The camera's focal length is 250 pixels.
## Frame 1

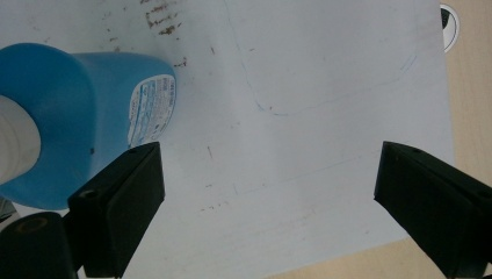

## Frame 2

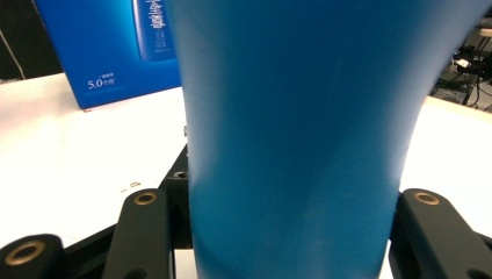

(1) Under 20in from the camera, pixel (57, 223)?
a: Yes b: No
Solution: a
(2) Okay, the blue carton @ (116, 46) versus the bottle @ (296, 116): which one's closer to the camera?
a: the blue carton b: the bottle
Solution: b
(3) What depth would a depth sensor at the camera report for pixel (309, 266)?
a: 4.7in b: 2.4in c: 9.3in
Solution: b
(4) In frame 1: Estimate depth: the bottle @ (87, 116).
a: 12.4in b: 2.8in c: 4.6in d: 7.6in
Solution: c
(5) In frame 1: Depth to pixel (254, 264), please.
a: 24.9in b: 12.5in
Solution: b
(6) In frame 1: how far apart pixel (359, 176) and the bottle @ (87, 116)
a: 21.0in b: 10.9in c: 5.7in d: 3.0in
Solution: b
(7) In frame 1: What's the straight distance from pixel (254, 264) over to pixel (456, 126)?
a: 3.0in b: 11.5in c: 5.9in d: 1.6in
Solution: b
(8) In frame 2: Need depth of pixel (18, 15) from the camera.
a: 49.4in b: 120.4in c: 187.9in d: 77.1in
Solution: a
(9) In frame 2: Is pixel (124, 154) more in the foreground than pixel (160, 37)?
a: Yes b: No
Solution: a
